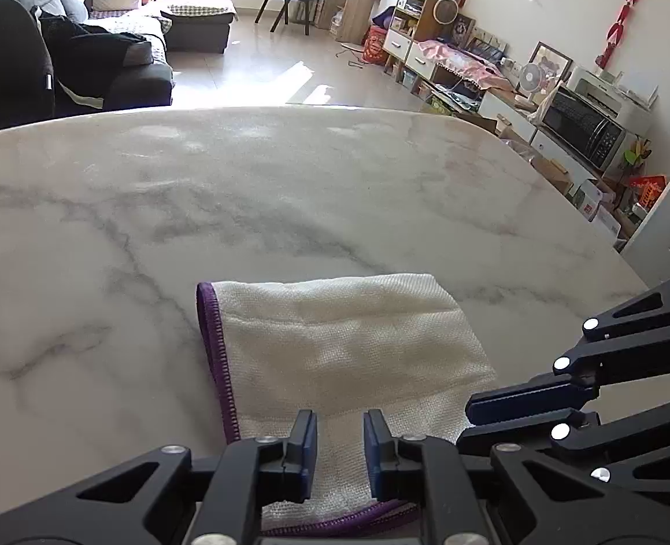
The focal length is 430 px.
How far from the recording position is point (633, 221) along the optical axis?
166.4 centimetres

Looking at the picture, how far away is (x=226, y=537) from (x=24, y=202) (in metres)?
0.32

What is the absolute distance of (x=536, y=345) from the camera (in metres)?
0.28

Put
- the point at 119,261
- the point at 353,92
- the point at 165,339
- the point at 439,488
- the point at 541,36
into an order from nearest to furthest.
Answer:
1. the point at 439,488
2. the point at 165,339
3. the point at 119,261
4. the point at 541,36
5. the point at 353,92

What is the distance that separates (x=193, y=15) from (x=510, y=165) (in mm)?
2950

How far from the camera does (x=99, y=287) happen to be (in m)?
0.23

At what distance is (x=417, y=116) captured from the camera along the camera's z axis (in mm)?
547

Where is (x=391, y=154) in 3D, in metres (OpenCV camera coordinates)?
(0.059, -0.124, 0.437)

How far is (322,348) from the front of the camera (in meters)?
0.21

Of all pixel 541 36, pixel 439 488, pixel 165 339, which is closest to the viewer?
pixel 439 488

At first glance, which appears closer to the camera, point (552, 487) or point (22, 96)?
point (552, 487)

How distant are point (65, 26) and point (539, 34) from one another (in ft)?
8.55

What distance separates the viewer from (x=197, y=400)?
0.636 feet

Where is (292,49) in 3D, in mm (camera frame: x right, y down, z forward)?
(-365, -1945, 3369)

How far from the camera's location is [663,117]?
5.338 ft

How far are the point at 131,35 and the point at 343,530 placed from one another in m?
1.28

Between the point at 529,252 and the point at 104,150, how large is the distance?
0.39 meters

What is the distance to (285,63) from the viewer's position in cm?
301.3

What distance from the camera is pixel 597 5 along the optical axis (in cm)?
180.3

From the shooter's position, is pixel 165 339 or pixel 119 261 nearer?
pixel 165 339

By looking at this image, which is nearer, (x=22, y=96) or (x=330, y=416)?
(x=330, y=416)

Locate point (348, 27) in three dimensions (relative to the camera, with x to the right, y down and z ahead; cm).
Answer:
(13.2, -249.3, 385.2)

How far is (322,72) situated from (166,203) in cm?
310.9
